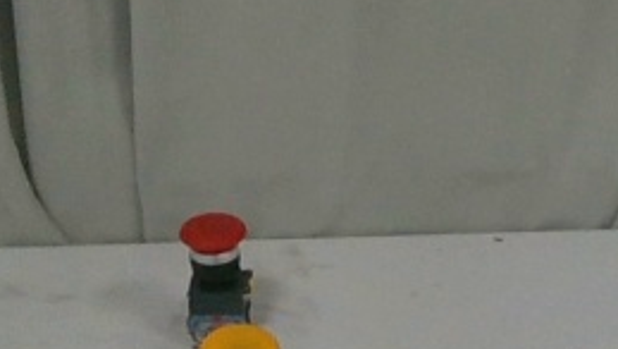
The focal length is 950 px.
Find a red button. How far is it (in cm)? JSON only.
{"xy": [213, 233], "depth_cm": 54.0}
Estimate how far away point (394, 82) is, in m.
0.595
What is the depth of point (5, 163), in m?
0.617
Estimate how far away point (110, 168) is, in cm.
63.0
